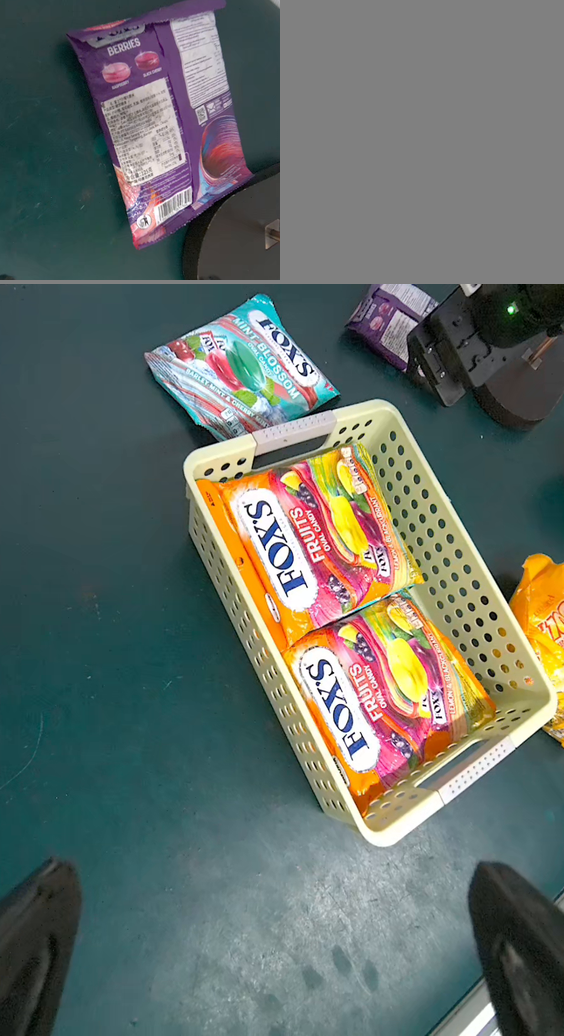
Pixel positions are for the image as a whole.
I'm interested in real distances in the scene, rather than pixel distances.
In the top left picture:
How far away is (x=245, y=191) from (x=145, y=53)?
0.535 ft

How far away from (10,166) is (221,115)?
0.176 meters

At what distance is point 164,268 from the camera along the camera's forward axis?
22.0 centimetres

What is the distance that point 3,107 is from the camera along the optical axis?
5.40 inches

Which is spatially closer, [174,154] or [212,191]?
[174,154]

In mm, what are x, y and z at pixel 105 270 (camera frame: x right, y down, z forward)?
(-28, 98, 183)

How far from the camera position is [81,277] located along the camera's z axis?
171 millimetres

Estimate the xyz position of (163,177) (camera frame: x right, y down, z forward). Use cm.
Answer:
(1.7, 2.7, 18.7)

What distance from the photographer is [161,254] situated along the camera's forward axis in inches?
8.54

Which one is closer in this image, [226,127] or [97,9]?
[97,9]

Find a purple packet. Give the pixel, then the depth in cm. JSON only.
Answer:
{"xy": [160, 114], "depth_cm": 18.1}

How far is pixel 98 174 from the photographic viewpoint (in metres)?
0.178

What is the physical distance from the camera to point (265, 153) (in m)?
0.303

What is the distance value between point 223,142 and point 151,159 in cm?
8.0

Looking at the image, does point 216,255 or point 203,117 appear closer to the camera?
point 203,117

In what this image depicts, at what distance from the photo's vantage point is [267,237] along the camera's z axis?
0.275m

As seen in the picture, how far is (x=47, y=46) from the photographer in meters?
0.153

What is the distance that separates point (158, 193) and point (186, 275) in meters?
0.094
